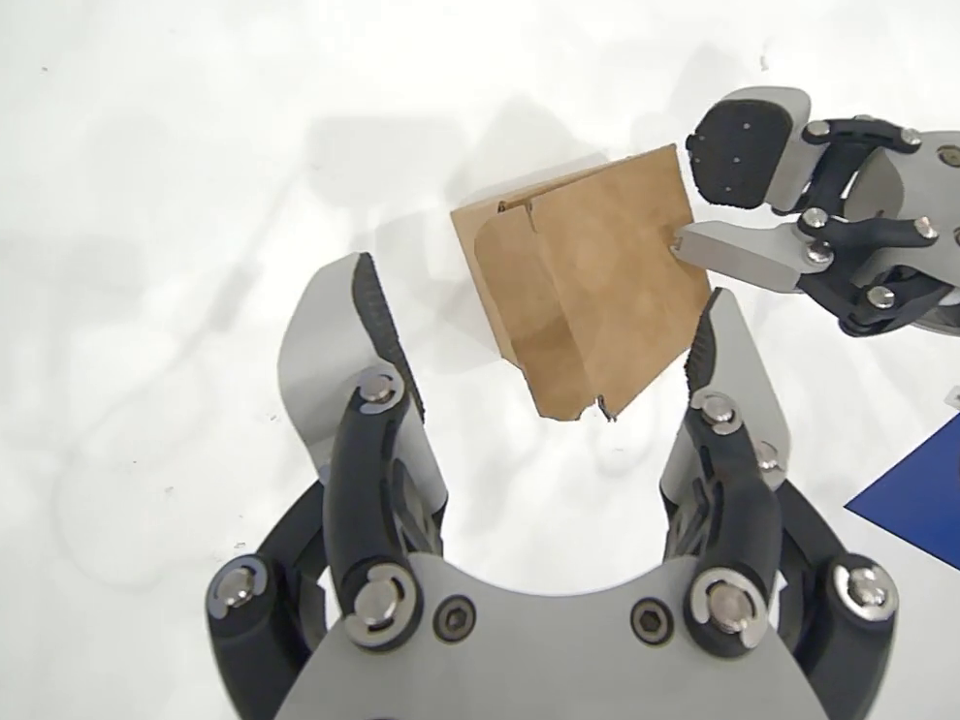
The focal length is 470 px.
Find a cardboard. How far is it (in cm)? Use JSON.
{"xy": [591, 304], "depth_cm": 15.7}
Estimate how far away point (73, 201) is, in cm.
17.4
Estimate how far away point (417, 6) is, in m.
0.21
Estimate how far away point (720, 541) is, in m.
0.07
